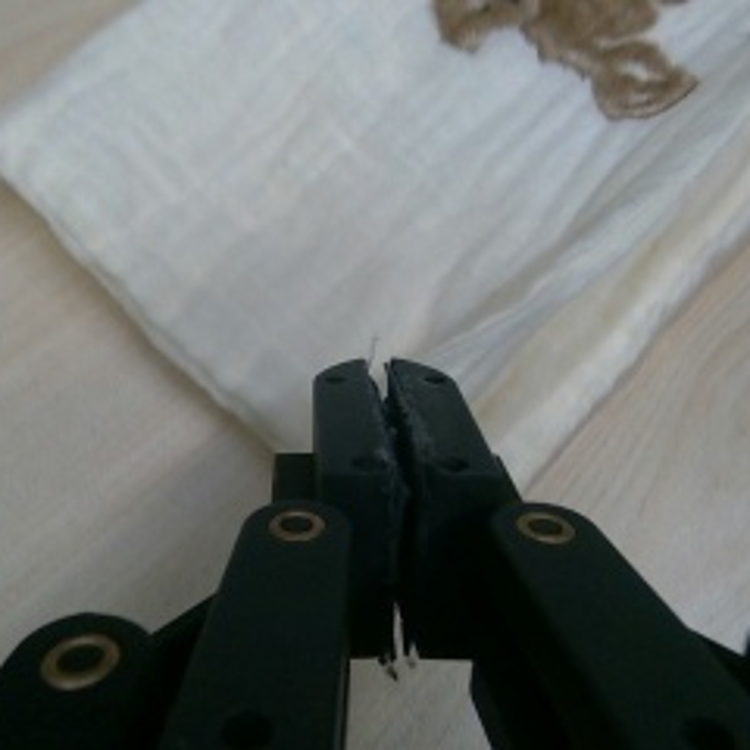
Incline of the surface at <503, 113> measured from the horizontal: 0 degrees
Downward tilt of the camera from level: 66 degrees
